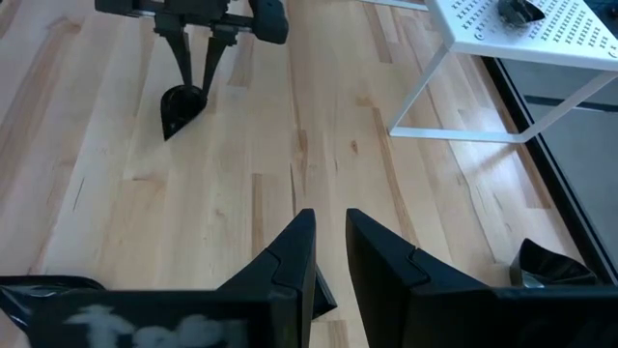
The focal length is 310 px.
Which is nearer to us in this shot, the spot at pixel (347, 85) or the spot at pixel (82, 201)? the spot at pixel (82, 201)
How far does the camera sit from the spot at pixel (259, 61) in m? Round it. 0.44 metres
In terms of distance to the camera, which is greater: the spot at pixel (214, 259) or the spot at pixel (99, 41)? the spot at pixel (99, 41)
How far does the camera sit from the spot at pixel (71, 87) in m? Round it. 0.36 metres
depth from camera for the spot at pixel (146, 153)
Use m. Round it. 0.34 metres
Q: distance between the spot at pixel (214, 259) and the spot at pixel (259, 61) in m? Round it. 0.28 metres
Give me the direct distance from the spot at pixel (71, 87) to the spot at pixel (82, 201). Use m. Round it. 0.15 metres
